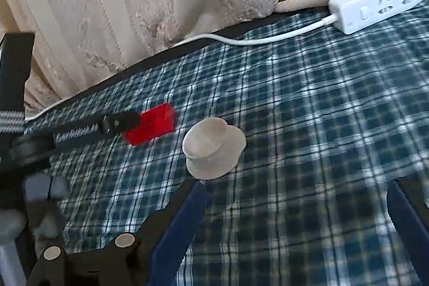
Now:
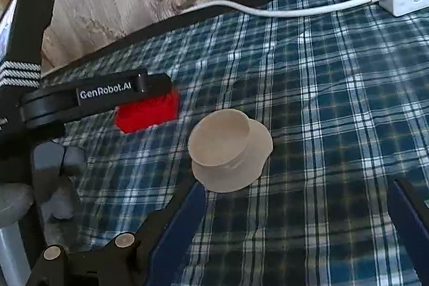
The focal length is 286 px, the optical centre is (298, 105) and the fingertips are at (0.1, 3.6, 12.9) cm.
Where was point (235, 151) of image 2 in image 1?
[216, 146]
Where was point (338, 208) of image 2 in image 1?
[293, 186]
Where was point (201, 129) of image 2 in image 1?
[191, 133]
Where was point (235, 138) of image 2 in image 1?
[216, 137]
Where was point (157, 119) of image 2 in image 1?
[158, 132]
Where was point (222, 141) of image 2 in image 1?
[206, 140]
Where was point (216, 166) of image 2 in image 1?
[202, 158]
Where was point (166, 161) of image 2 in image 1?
[166, 162]
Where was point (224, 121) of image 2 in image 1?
[208, 126]
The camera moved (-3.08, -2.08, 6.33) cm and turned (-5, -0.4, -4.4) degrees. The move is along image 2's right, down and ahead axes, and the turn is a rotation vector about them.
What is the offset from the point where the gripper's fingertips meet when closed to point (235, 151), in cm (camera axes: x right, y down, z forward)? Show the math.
Match in image 1: (216, 146)
Lens distortion: small
Without the rotation = (216, 146) rotated by (5, 0.4, 4.4) degrees = (217, 114)
Parallax in y = 114 − 151 = -37 px
Pixels from centre = 114 − 105 = 9 px
Depth = (focal length × move down − pixels from centre × move ahead) ÷ parallax = (286 × (-2.08) − 9 × 6.33) ÷ (-37) = (-594.88 − 56.97) ÷ (-37) = -651.85 ÷ (-37) = 17.6 cm
Right of the camera = (x − centre x) × depth ÷ focal length = (235 − 298) × 17.6 ÷ 286 = -3.9 cm
Down from the camera = (y − centre y) × depth ÷ focal length = (151 − 105) × 17.6 ÷ 286 = 2.8 cm
From the fingertips = (right, down, depth) − fingertips = (-3.9, 2.8, 17.6) − (0.1, 3.6, 12.9) = (-4.0, -0.8, 4.7) cm
Is that point where the fingertips would close? no
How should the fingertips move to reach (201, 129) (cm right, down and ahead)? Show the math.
Match in image 1: (191, 133)
Lens distortion: small
Without the rotation = (191, 133) rotated by (5, 0.4, 4.4) degrees = (193, 100)
Parallax in y = 100 − 129 = -29 px
Pixels from centre = 100 − 105 = -5 px
Depth = (focal length × move down − pixels from centre × move ahead) ÷ parallax = (286 × (-2.08) − (-5) × 6.33) ÷ (-29) = (-594.88 − (-31.65)) ÷ (-29) = -563.23 ÷ (-29) = 19.4 cm
Right of the camera ≈ -6.9 cm
Down from the camera ≈ 1.7 cm
From the fingertips = (right, down, depth) − fingertips = (-6.9, 1.7, 19.4) − (0.1, 3.6, 12.9) = (-7.0, -1.9, 6.5) cm
Is that point where the fingertips would close? no
